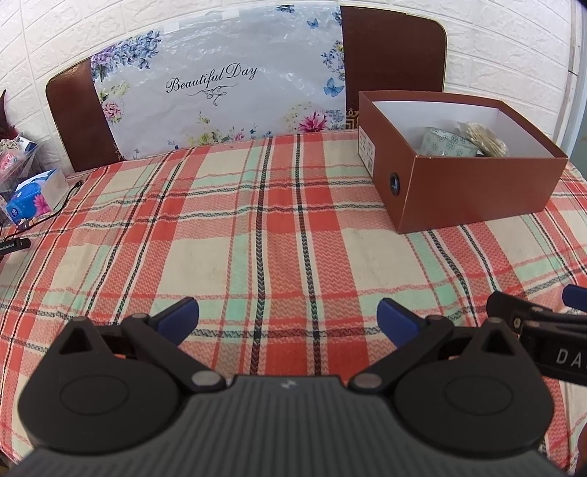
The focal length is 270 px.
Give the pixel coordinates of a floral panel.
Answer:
(219, 84)

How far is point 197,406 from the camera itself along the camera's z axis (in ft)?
0.155

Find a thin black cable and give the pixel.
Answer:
(62, 207)

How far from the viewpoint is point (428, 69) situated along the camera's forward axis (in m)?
0.390

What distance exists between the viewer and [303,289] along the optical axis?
248 mm

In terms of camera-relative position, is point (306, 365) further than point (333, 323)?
No

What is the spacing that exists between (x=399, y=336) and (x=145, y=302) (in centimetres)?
23.7

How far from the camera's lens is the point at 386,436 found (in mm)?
39

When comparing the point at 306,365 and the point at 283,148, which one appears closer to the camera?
the point at 306,365

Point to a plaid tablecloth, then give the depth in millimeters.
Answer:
(257, 228), 302 millimeters

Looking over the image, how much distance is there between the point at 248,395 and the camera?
5.2 centimetres

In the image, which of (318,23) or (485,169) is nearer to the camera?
(485,169)

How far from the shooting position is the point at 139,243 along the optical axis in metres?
0.309

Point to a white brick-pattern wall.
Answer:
[73,25]

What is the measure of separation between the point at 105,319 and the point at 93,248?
0.126 metres

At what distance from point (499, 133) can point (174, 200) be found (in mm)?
546

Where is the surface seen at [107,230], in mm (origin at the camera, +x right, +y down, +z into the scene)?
(-253, -8, 332)

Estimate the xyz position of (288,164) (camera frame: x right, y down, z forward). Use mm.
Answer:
(5, -105, 391)

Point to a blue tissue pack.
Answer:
(31, 196)

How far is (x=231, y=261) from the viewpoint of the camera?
27.6 centimetres

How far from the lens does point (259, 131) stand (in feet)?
1.589

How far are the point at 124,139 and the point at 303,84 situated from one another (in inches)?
14.61
